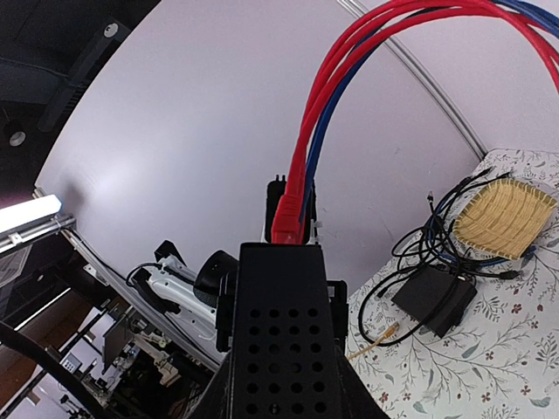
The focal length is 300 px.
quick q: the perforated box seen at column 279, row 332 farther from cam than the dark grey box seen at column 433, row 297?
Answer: no
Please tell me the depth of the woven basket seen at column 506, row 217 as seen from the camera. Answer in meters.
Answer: Close to 0.452 m.
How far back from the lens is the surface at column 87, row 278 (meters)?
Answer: Close to 0.844 m.
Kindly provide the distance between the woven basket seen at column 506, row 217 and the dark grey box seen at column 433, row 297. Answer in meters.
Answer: Roughly 0.210 m.
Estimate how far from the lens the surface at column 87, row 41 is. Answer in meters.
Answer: I'd estimate 2.331 m.
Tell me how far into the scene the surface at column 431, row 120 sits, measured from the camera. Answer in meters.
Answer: Approximately 0.707 m.
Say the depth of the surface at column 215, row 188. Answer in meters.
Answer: Around 0.753 m.
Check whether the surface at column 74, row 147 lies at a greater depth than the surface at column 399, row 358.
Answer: yes
